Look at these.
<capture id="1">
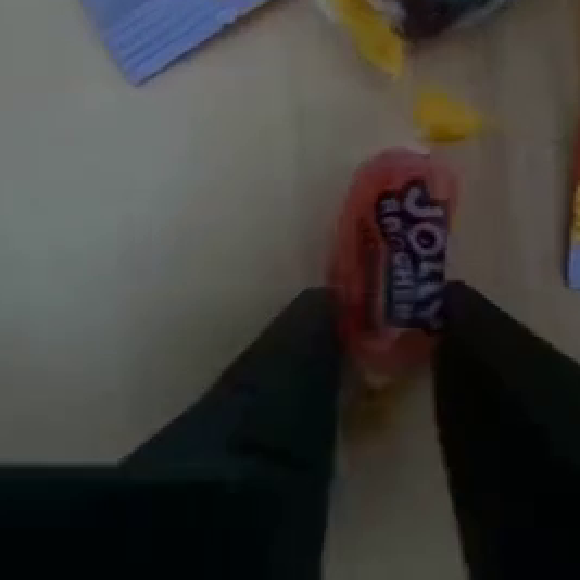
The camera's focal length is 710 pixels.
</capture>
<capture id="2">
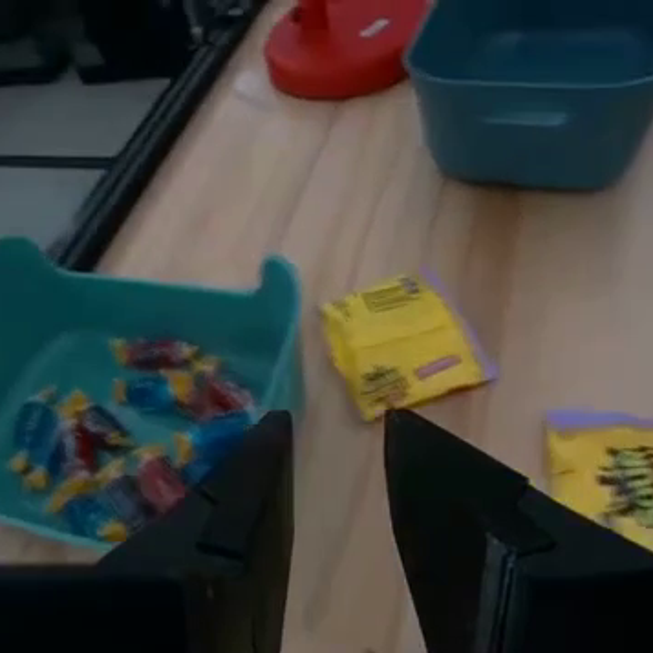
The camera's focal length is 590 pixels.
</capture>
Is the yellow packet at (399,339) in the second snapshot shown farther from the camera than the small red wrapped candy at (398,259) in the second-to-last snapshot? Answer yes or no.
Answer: Yes
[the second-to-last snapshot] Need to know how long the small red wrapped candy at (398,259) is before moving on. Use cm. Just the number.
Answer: 3.4
